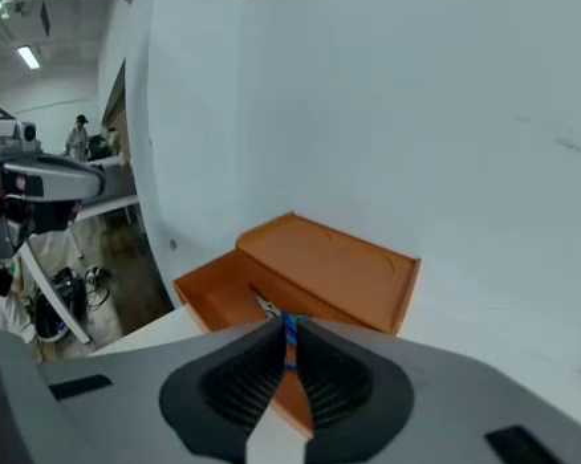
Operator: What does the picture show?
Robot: A gripper with black ridged fingers reaches over an open orange-brown box on a white surface, with a person and some equipment in the room behind.
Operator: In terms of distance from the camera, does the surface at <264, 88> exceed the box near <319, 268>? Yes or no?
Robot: Yes.
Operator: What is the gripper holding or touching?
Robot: It seems to have a tool with blue handles at its fingertips.
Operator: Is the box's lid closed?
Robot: No, it's open.
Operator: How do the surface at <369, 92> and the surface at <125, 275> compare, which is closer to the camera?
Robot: The surface at <369, 92>.
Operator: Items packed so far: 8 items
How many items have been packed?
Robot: 8 items have been packed so far.
